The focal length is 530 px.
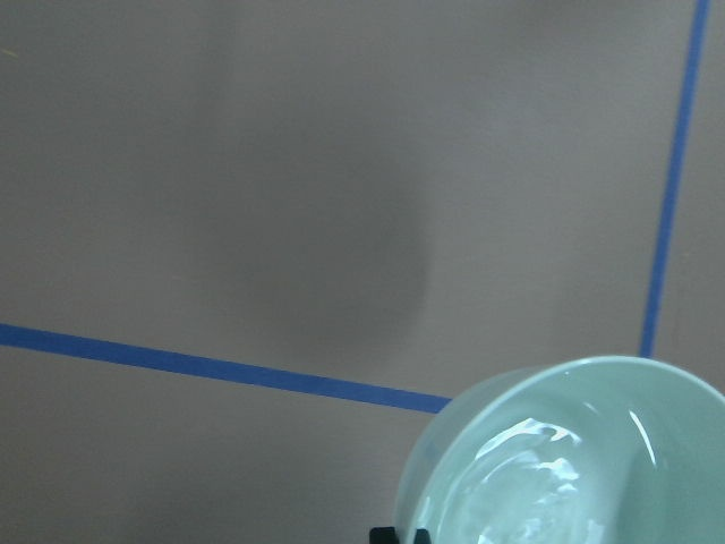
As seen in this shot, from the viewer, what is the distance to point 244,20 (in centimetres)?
26.4

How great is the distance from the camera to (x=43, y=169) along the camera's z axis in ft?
0.815

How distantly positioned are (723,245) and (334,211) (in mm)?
251

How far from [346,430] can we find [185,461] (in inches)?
3.33

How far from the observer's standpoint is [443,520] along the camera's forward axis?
20.6 cm

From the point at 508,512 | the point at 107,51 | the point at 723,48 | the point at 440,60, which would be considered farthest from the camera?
the point at 723,48

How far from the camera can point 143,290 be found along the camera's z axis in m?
0.261

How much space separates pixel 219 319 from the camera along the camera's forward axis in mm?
270

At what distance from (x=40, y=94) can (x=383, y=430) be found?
0.241 metres

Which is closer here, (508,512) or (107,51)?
(508,512)

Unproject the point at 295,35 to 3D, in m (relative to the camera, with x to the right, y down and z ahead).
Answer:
(-0.035, -0.123, 0.270)

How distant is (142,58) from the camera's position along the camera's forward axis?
25.5 cm

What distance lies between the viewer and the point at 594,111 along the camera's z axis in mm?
309

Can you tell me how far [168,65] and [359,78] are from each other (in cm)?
9.6

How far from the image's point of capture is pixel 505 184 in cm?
29.9

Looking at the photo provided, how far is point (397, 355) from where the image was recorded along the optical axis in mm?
291

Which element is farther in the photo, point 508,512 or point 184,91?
point 184,91

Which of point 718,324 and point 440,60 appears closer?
point 440,60

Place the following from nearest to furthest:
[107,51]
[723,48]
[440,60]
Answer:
[107,51], [440,60], [723,48]

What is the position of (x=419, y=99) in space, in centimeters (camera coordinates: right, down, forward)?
(3.1, -9.5, 28.6)

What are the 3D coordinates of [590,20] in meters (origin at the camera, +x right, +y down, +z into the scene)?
(0.133, -0.147, 0.305)

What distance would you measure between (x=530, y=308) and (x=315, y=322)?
12.6 cm

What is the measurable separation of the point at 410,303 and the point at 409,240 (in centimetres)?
3.4
